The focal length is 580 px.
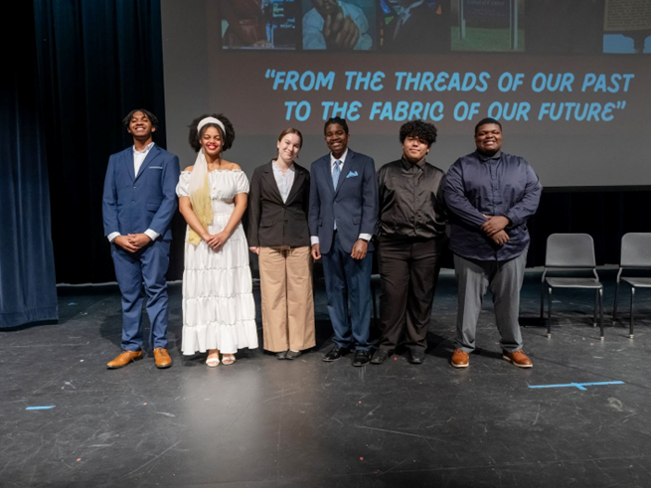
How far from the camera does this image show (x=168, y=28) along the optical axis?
16.2ft

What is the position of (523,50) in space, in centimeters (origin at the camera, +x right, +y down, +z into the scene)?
(178, -175, 520)

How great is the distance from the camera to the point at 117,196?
140 inches

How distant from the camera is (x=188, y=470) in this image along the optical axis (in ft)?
7.42

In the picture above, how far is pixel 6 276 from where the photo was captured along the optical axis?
15.1ft

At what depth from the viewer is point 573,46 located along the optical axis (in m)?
5.21

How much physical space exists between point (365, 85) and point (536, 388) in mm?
3139

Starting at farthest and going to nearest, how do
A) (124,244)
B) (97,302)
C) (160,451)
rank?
1. (97,302)
2. (124,244)
3. (160,451)

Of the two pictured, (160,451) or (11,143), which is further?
(11,143)

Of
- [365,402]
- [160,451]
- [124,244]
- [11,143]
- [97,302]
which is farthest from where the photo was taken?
[97,302]

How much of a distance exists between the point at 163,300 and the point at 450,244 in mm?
1784

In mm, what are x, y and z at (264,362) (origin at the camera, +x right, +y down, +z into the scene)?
(-375, 733, 3605)

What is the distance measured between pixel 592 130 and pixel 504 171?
2.54 m

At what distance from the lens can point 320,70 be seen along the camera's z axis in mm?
5142

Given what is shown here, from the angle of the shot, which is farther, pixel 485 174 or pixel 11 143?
pixel 11 143

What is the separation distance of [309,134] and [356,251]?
212 centimetres

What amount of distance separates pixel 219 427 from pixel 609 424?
5.79 feet

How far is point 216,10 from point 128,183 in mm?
2213

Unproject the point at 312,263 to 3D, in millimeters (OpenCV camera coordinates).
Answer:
(-81, 126, 3684)

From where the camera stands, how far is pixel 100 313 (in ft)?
16.6

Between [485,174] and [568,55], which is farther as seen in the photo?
[568,55]

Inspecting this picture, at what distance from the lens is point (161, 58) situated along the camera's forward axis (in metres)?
5.93

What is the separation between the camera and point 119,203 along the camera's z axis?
354 cm
